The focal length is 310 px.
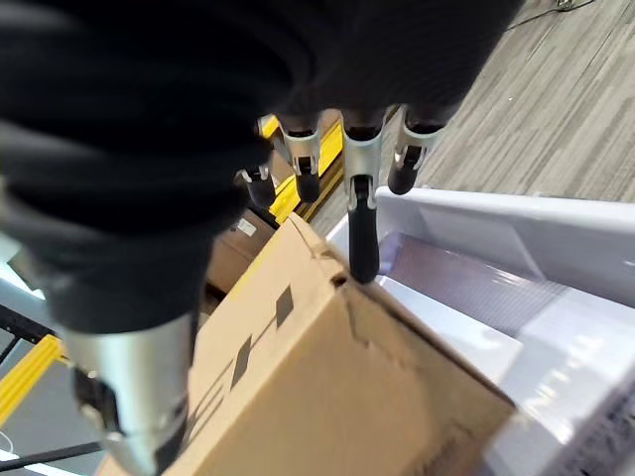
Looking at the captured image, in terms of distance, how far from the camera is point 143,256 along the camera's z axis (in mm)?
53

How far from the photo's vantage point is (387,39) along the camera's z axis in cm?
6.4

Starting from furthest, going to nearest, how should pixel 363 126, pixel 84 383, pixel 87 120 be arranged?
pixel 363 126, pixel 84 383, pixel 87 120

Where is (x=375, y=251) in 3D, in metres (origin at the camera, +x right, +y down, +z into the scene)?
(0.032, -0.001, 0.136)

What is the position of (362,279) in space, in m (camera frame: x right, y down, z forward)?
(0.027, 0.011, 0.140)

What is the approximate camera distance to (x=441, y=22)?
0.063 metres

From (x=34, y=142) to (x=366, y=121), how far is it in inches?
3.45

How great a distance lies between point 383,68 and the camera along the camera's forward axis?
0.072 metres

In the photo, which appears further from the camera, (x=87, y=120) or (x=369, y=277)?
(x=369, y=277)

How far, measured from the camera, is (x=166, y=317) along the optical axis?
2.41 inches

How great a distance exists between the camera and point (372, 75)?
7.4 centimetres

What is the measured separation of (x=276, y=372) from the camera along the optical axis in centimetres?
14.0

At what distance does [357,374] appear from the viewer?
13.9 cm

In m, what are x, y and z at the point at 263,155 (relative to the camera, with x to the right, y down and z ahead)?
(-0.008, -0.021, 0.067)

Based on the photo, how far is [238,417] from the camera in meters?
0.144

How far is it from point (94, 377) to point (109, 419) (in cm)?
1.7

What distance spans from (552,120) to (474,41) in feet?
3.677

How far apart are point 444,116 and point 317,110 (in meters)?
0.047

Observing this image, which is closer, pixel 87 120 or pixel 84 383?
pixel 87 120

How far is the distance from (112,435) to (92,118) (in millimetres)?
75

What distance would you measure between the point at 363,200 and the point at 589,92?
1131 mm

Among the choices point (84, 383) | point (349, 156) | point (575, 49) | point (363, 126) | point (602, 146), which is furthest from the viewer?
point (575, 49)

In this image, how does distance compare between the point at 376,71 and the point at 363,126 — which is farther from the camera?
the point at 363,126
